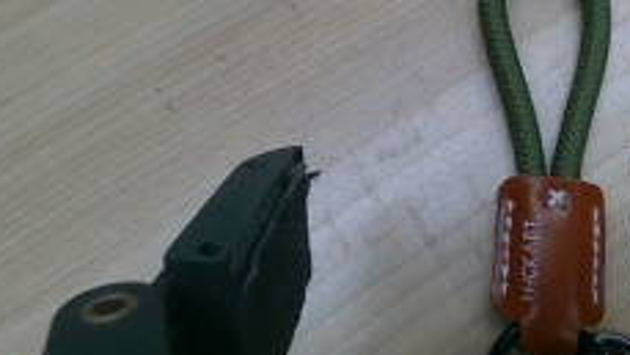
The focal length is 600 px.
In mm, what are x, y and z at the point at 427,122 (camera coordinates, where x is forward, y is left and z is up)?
(150, -29, 14)

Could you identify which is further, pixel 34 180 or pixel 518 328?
pixel 34 180

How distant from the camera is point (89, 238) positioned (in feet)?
0.550

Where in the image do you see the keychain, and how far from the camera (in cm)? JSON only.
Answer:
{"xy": [546, 238], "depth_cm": 12.9}

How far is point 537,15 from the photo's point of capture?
5.75 inches

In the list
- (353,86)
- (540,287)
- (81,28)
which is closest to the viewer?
(540,287)

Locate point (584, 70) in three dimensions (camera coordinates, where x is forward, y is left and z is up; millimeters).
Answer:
(138, -66, 26)

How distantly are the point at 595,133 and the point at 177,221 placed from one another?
10.8 cm

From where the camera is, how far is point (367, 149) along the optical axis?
15.2 cm

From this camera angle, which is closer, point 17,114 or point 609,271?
point 609,271

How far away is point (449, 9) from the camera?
0.152 metres

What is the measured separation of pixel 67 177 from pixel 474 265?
110 mm

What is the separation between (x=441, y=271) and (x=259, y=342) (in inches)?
2.95

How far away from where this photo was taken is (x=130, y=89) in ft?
0.560

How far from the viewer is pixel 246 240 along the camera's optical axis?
7.7 cm

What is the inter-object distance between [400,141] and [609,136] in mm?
52

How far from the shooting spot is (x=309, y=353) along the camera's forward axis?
14.9cm

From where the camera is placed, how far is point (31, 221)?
172mm
